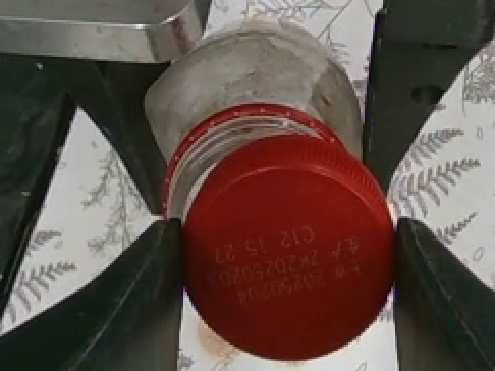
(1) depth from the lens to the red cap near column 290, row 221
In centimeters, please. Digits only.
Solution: 13.9
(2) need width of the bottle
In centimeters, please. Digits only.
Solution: 3.4
